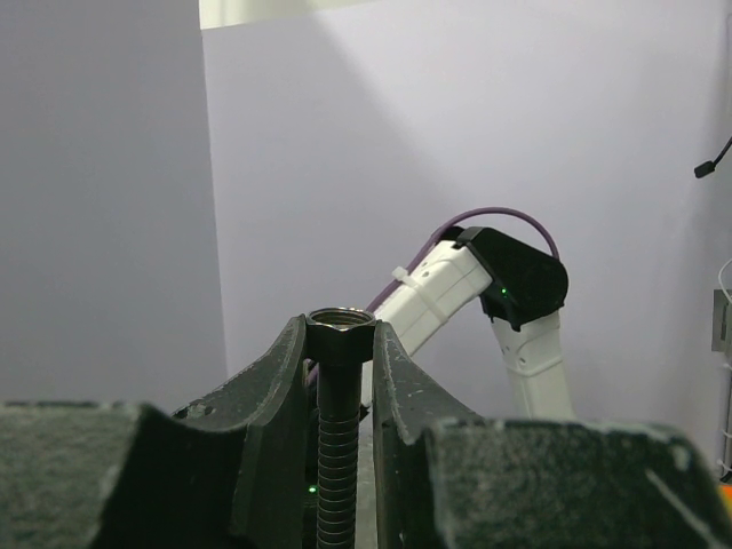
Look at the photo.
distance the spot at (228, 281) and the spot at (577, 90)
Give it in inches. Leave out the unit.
32.4
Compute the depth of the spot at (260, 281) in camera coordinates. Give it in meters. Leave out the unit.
1.031
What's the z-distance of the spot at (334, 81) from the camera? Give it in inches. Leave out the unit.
35.5
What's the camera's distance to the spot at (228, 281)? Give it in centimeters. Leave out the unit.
106.7
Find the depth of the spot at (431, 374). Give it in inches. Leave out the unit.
35.5
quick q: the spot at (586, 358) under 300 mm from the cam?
No.
